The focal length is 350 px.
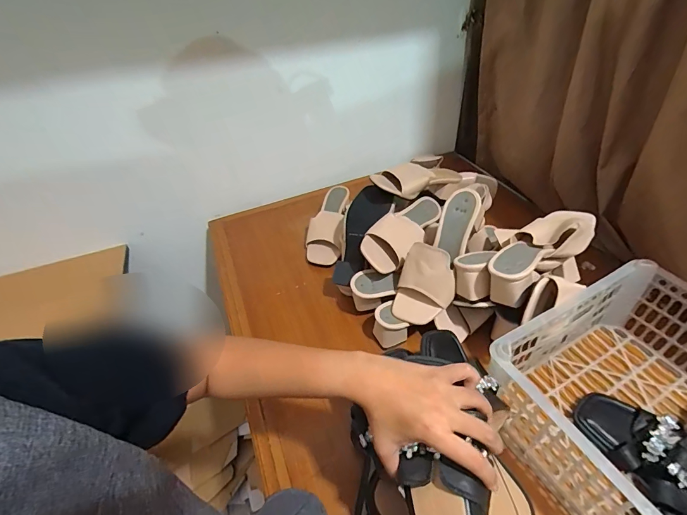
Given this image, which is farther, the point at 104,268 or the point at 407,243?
the point at 104,268

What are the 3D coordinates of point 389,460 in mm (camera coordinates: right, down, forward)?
(42, 186, 324)

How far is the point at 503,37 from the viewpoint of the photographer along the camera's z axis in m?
0.824

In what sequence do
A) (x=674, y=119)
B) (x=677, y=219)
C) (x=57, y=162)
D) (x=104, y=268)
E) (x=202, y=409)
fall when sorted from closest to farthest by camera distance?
(x=674, y=119) → (x=677, y=219) → (x=57, y=162) → (x=104, y=268) → (x=202, y=409)

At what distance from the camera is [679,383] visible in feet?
1.748

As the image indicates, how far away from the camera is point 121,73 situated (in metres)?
0.651

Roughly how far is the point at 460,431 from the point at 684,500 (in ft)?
1.047

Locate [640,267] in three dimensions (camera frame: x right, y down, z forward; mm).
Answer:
(442, 15, 528)

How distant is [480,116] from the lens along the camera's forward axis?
1.013 meters

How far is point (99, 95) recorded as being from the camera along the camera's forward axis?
68.6 cm

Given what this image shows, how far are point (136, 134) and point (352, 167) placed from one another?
56.6cm

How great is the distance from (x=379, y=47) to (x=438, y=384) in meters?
0.836

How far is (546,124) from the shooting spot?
0.790 metres

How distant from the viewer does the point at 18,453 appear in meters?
0.160

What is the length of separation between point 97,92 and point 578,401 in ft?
3.237

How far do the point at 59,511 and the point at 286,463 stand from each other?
1.249 ft

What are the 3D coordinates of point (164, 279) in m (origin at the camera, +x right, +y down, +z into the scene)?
(-0.527, 0.064, 1.041)

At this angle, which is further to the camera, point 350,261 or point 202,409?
point 202,409

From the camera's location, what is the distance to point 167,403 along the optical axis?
0.954 feet

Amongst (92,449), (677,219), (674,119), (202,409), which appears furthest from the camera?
(202,409)

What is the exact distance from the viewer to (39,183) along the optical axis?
80.3 cm

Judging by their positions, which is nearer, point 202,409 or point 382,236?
point 382,236

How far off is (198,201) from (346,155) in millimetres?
446
